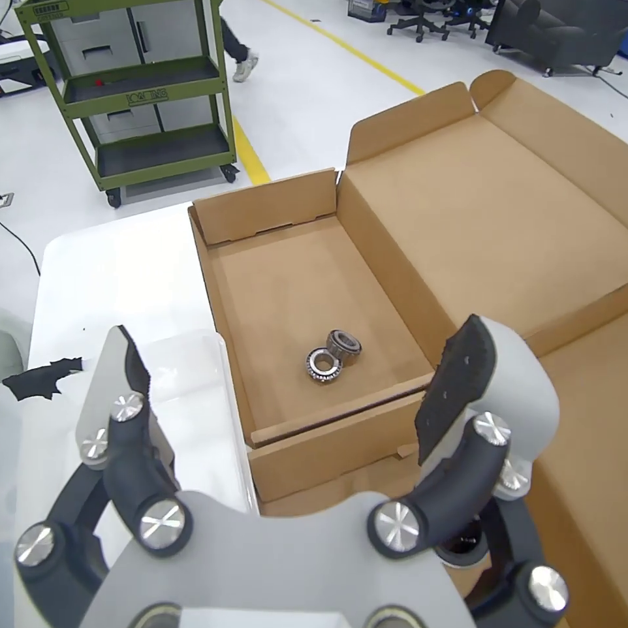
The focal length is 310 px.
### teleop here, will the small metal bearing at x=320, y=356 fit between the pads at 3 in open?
yes

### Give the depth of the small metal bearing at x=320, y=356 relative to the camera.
332 mm

